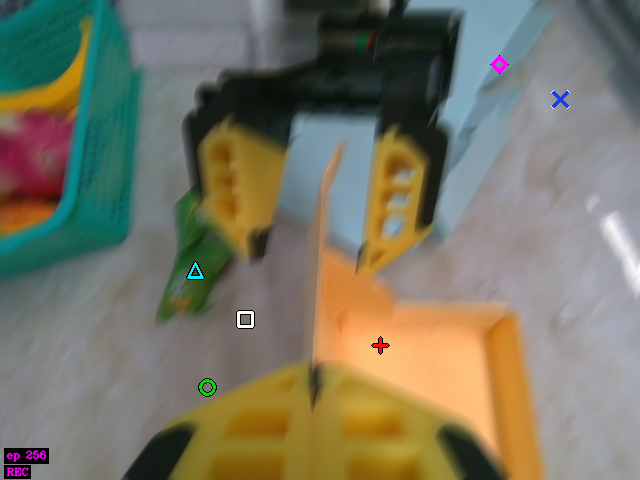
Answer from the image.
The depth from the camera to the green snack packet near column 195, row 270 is fourteen inches.
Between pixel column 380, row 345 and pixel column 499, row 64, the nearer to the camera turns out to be pixel column 380, row 345.
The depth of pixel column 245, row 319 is fourteen inches.
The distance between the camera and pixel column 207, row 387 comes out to thirteen inches.
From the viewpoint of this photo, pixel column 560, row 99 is thirteen inches away.
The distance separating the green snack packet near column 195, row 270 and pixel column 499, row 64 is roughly thirteen inches.
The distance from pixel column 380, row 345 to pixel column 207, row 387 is six inches.
